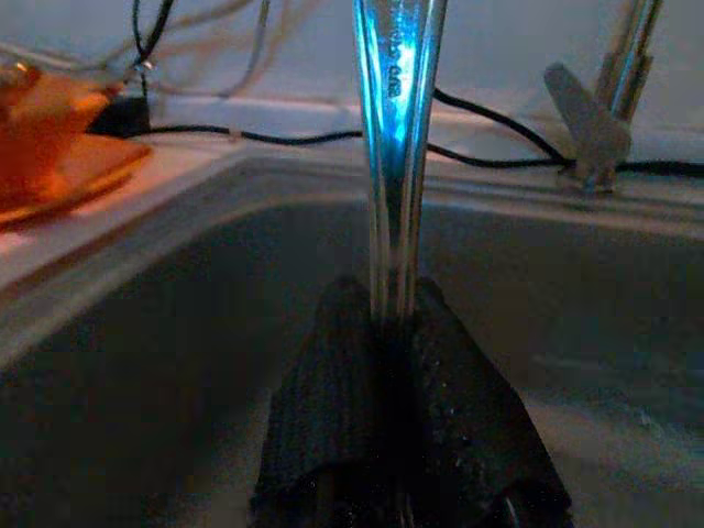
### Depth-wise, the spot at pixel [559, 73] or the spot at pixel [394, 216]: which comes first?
The spot at pixel [394, 216]

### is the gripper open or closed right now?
closed on something

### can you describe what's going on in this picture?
two black textured gripper fingers are pinching a shiny metal handle that's reflecting bright blue light. behind it there's a sink, with black cables running along the back edge and part of what looks like a faucet on the right. something orange is sitting on the counter at the left.

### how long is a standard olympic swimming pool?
an olympic swimming pool is 50 meters long.

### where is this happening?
it's over a grey sink set into a light counter.

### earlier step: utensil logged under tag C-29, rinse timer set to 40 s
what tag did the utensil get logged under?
it was logged under tag C-29.

